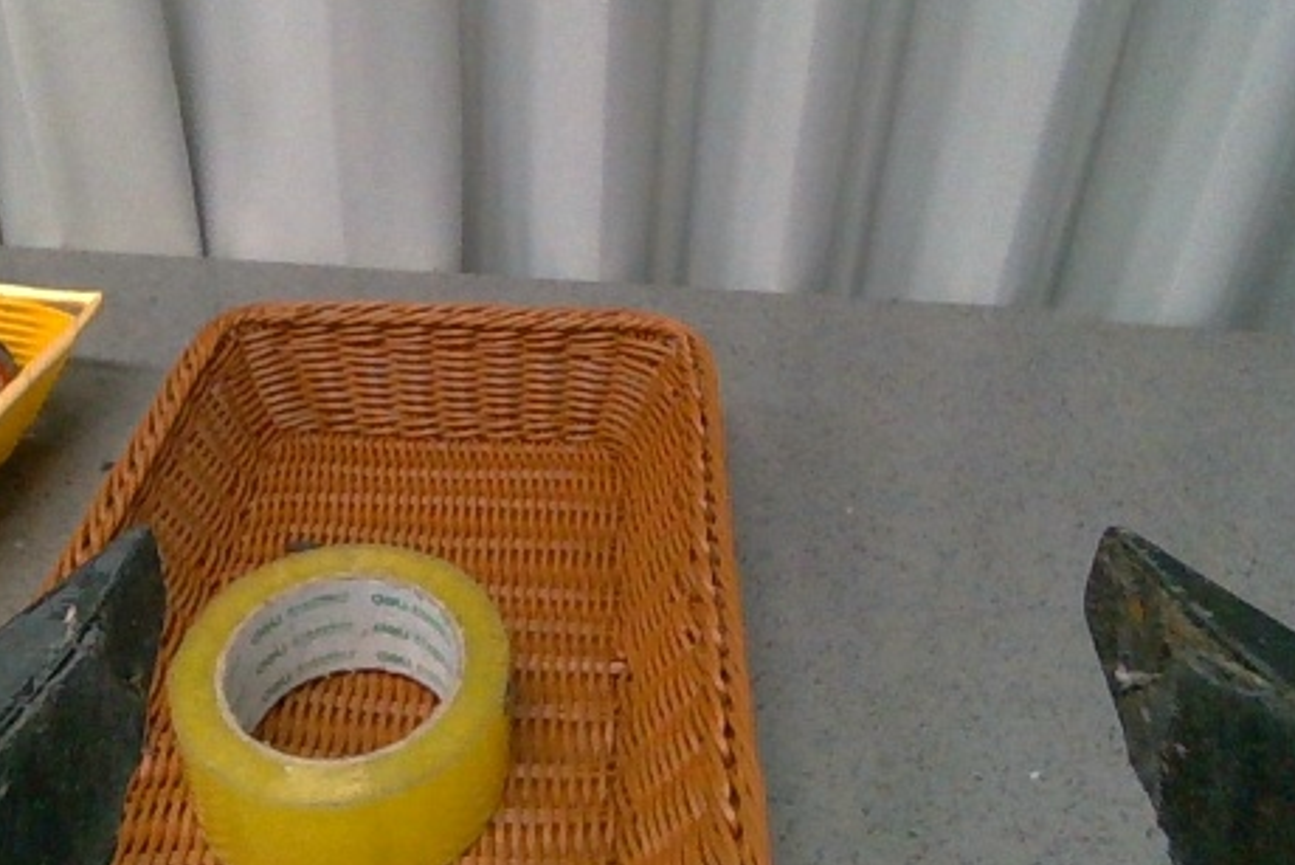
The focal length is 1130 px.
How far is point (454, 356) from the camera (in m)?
0.542
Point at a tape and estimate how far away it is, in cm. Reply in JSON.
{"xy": [319, 832], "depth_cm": 32.6}
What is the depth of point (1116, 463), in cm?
55.3
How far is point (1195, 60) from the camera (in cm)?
63.0
